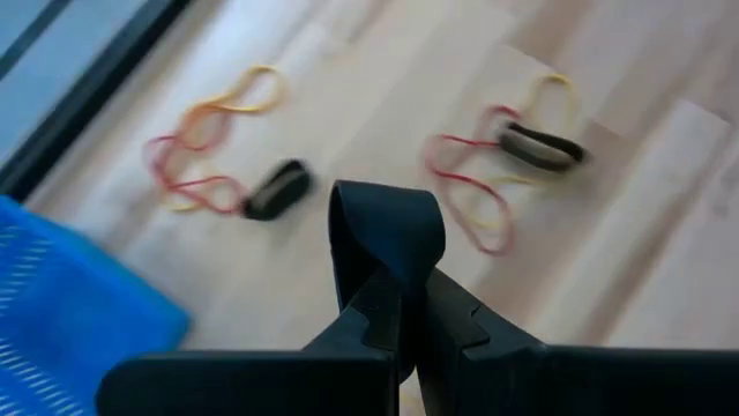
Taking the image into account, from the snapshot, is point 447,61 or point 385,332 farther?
point 447,61

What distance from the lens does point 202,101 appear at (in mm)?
296

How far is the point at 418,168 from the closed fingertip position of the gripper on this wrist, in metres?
0.172

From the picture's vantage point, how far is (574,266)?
25.1cm

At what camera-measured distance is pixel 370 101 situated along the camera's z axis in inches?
11.20

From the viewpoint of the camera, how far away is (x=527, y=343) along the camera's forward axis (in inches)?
2.34

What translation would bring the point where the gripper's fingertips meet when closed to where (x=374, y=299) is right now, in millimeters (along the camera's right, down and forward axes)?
(-10, -1, -33)

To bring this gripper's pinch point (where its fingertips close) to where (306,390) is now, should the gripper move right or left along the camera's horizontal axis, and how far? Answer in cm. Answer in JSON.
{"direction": "left", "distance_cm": 1.6}

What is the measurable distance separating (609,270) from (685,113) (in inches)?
4.97

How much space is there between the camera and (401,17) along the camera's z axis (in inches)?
11.58

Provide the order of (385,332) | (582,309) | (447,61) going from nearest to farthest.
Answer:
(385,332) < (582,309) < (447,61)

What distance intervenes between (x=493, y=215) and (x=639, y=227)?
3.82 inches

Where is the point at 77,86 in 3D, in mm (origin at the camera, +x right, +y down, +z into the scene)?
(-230, -98, 290)

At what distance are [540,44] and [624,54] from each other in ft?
0.196

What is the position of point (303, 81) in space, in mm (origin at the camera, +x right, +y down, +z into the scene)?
(-54, -102, 292)

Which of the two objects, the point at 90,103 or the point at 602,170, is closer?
the point at 602,170

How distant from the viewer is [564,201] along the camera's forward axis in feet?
0.849

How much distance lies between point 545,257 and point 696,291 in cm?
9.7

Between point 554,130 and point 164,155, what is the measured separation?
29.5 cm

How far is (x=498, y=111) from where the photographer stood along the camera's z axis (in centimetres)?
27.4

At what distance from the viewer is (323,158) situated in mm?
280

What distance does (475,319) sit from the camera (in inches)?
2.69

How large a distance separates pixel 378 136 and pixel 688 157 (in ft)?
0.711

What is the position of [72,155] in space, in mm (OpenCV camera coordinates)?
(-242, -45, 299)

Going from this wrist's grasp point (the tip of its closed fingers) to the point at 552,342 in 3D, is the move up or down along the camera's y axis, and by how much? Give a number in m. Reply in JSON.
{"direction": "down", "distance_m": 0.067}

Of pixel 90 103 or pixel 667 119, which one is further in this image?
pixel 90 103

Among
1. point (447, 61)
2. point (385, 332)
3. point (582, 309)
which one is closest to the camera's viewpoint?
point (385, 332)
